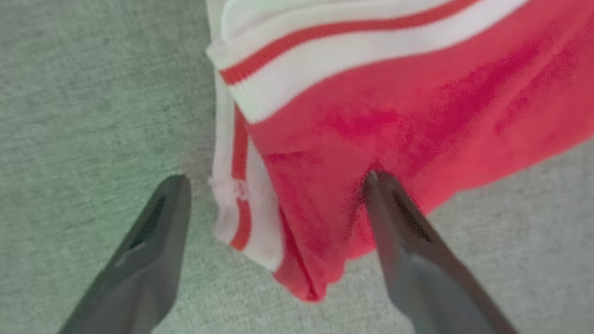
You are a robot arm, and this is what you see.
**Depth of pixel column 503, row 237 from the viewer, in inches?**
around 5.5 in

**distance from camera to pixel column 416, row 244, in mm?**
around 84 mm

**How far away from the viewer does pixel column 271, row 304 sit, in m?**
around 0.135 m

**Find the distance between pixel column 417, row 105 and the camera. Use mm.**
around 111 mm

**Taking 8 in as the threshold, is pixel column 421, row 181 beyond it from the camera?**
nope

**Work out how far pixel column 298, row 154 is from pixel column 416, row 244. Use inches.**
around 1.4 in

